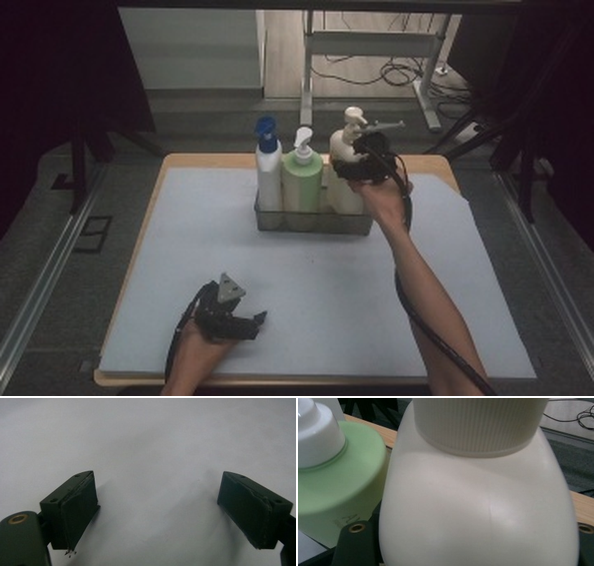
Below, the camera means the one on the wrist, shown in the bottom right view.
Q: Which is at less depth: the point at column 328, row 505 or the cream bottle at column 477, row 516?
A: The cream bottle at column 477, row 516
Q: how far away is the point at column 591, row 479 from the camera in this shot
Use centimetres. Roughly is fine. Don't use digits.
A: One hundred fourteen centimetres
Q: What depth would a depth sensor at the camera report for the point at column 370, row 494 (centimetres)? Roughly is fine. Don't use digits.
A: Ten centimetres
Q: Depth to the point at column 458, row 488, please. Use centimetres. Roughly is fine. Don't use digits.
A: Six centimetres
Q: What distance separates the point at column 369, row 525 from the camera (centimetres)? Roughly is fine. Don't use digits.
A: Eight centimetres
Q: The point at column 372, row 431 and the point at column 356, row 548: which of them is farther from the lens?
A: The point at column 372, row 431
